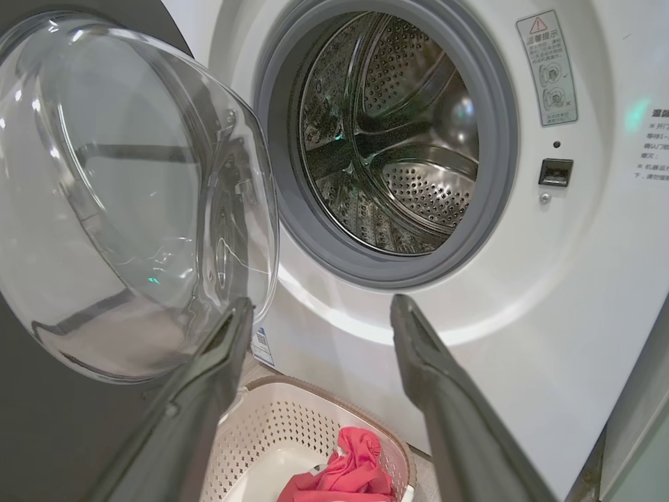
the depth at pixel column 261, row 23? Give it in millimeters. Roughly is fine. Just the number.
378
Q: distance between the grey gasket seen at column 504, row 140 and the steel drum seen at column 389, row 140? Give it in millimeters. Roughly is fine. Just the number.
495
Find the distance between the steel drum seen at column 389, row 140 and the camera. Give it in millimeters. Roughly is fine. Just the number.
773
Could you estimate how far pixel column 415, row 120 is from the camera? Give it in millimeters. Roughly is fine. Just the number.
747
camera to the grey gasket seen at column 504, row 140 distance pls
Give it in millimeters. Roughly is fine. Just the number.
302
